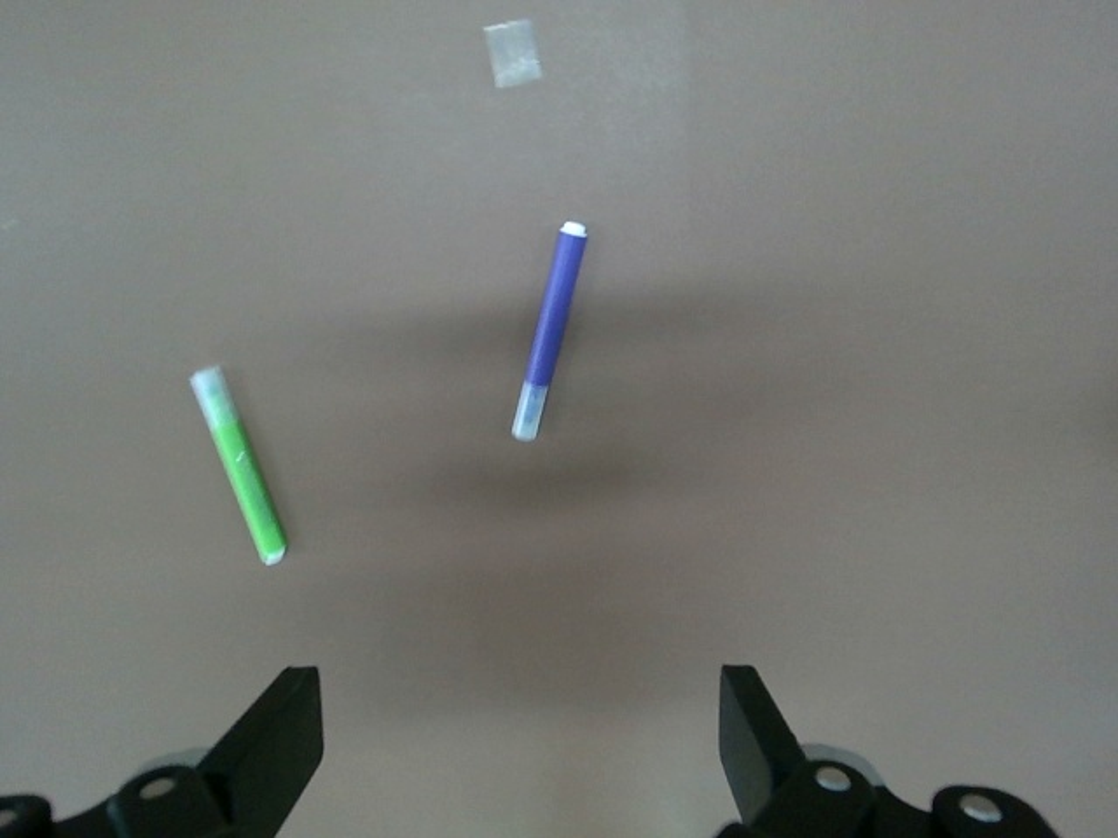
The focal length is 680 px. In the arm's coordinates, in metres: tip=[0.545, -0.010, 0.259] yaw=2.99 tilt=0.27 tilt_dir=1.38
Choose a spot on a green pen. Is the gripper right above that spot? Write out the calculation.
Green pen: pixel (207, 383)
Spot straight below the gripper: (549, 375)
Error right in the picture ≈ -0.212 m
Error up in the picture ≈ -0.001 m
Picture right, in the arm's axes = (cos(yaw), sin(yaw)) = (cos(2.99), sin(2.99)) = (-0.989, 0.151)
Picture up, in the arm's axes = (-sin(yaw), cos(yaw)) = (-0.151, -0.989)
Move = error right × picture right + error up × picture up = -0.212 × (-0.989, 0.151) + (-0.001) × (-0.151, -0.989) = (0.210, -0.031) m
New position = tip + move = (0.545, -0.010) + (0.210, -0.031) = (0.755, -0.041) m
Length of the move = √(0.210² + (-0.031)²) = 0.212 m
Lined up (within 0.02 m)? 0.212 ≥ 0.02, so no
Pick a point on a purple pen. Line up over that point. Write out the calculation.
Purple pen: pixel (572, 234)
Spot straight below the gripper: (549, 375)
Error right in the picture ≈ 0.015 m
Error up in the picture ≈ 0.082 m
Picture right, in the arm's axes = (cos(yaw), sin(yaw)) = (cos(2.99), sin(2.99)) = (-0.989, 0.151)
Picture up, in the arm's axes = (-sin(yaw), cos(yaw)) = (-0.151, -0.989)
Move = error right × picture right + error up × picture up = 0.015 × (-0.989, 0.151) + 0.082 × (-0.151, -0.989) = (-0.027, -0.079) m
New position = tip + move = (0.545, -0.010) + (-0.027, -0.079) = (0.518, -0.089) m
Length of the move = √((-0.027)² + (-0.079)²) = 0.083 m
Already lined up (within 0.02 m)? 0.083 ≥ 0.02, so no
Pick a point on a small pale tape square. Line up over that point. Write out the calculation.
Small pale tape square: pixel (514, 60)
Spot straight below the gripper: (549, 375)
Error right in the picture ≈ -0.014 m
Error up in the picture ≈ 0.173 m
Picture right, in the arm's axes = (cos(yaw), sin(yaw)) = (cos(2.99), sin(2.99)) = (-0.989, 0.151)
Picture up, in the arm's axes = (-sin(yaw), cos(yaw)) = (-0.151, -0.989)
Move = error right × picture right + error up × picture up = -0.014 × (-0.989, 0.151) + 0.173 × (-0.151, -0.989) = (-0.012, -0.173) m
New position = tip + move = (0.545, -0.010) + (-0.012, -0.173) = (0.533, -0.183) m
Length of the move = √((-0.012)² + (-0.173)²) = 0.173 m
Already lined up (within 0.02 m)? 0.173 ≥ 0.02, so no
